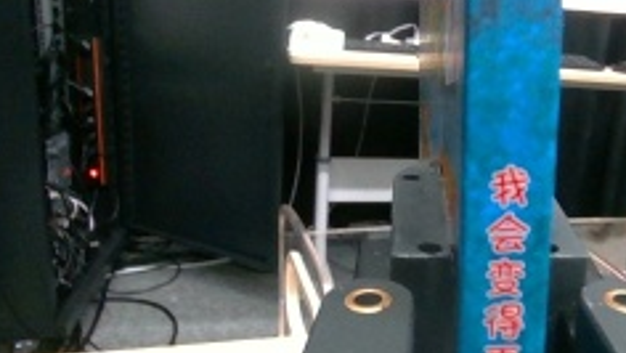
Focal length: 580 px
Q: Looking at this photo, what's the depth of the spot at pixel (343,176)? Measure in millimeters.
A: 1842 millimeters from the camera.
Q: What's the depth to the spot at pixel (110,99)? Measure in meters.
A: It's about 1.829 meters away.
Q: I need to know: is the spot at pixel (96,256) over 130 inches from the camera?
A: No.
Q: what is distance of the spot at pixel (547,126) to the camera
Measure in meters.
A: 0.061 meters from the camera.
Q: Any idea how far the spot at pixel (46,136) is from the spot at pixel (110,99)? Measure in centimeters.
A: Straight line: 22.9 centimeters.
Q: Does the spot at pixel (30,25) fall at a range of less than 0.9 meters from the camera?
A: No.
